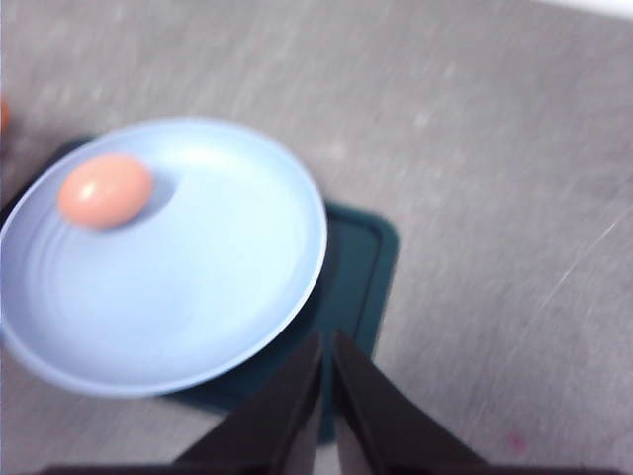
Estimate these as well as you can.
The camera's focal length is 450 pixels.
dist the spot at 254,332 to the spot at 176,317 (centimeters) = 5
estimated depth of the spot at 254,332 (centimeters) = 26
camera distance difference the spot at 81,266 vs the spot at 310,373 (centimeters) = 19
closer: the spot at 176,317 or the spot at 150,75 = spot at 176,317
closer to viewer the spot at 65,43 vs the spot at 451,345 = spot at 451,345
